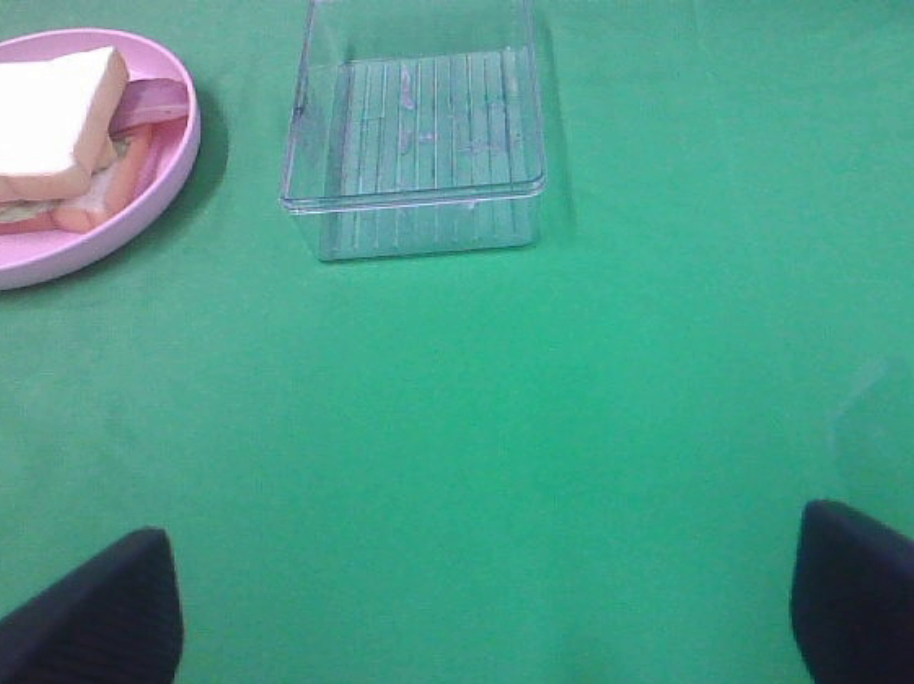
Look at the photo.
**What is the two-direction offset between the gripper axis and the bread slice at (26,121)? Measure in cm. Return JSON. Count right and up as positive.**
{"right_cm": -23.6, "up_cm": 3.4}

**what's the forward distance to the bread slice at (26,121) from the fingertips along the gripper's axis
Measure in cm. Return JSON.**
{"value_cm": 37.3}

